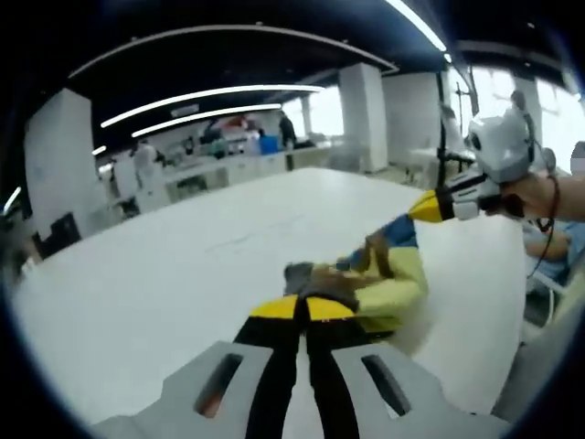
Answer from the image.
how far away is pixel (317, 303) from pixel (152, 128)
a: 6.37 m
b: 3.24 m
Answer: a: 6.37 m
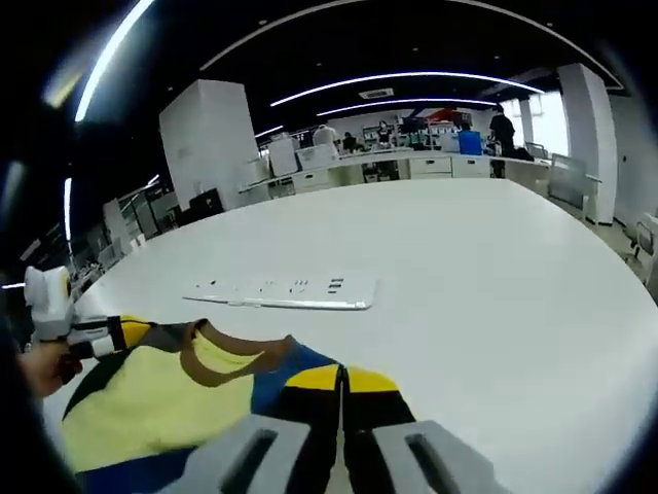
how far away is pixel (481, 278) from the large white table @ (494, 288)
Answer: 0.02 m.
